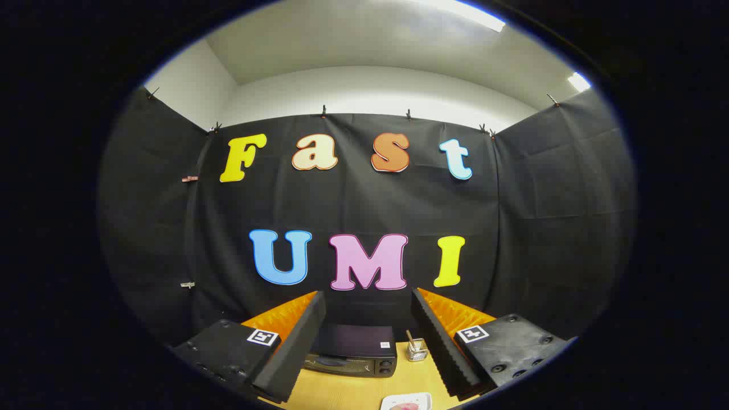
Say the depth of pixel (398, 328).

76.0 cm

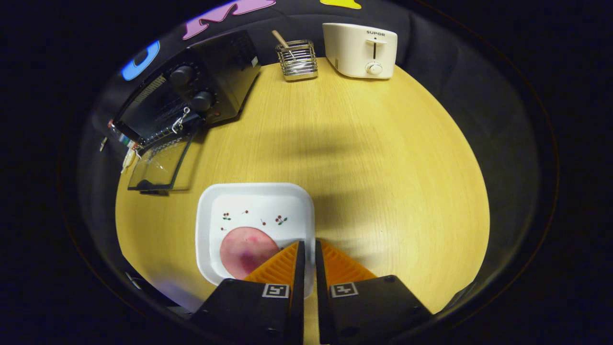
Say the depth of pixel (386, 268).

13.7 cm

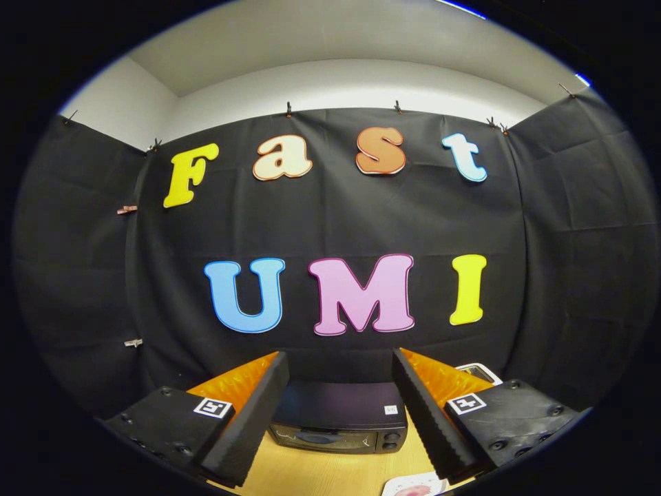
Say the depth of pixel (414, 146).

81.0 cm

